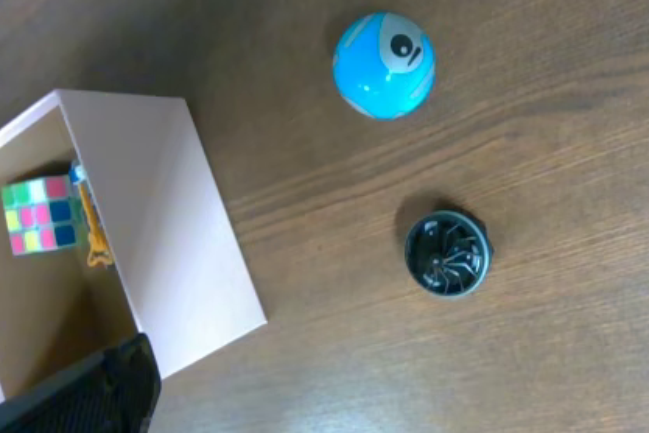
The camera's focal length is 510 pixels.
**Question:** How far ahead, along the approach direction, is the blue ball at (385,55) from the gripper fingers (centimetres)? Digits only.
**Answer:** 20.2

**Question:** What is the lateral distance, with direction, from the gripper tips to the box at (42,309) (centimetres)? Digits only. Use signs: + is right.
**Answer:** -30.2

**Question:** How far up or down in the gripper frame must the TCP shift to be aligned with the blue ball at (385,55) (centimetres)? Digits only. Positive means down.
**Answer:** -1.7

